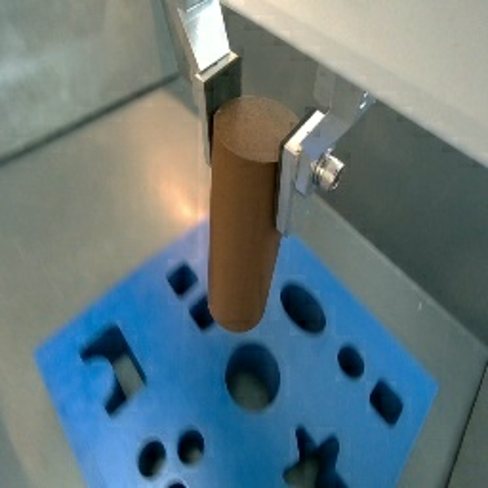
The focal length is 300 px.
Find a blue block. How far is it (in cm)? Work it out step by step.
Location: (338, 391)
Edge pixels: (37, 355), (408, 355)
Size in the image = 408 - 37 = 371 px
Actual size ≈ 30.2 cm
Depth = focal length * actual size / size in the image = 300 * 30.2 / 371 = 24.4 cm
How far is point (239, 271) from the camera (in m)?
0.15
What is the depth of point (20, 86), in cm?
40.6
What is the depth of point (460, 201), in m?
0.30
